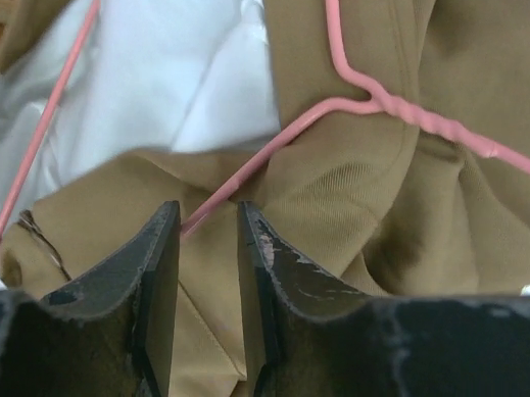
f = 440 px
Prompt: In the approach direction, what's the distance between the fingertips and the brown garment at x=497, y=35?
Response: About 5.5 cm along the axis.

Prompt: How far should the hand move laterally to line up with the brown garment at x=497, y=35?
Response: Looks like 10.7 cm to the right.

